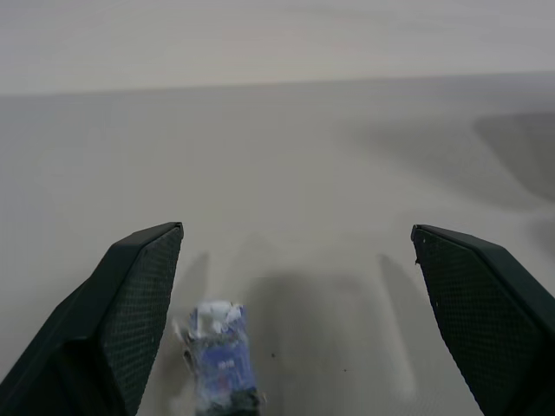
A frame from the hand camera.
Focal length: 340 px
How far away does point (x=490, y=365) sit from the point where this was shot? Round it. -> About 7cm
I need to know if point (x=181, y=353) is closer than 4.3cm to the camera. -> Nope
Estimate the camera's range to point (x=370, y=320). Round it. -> About 12cm
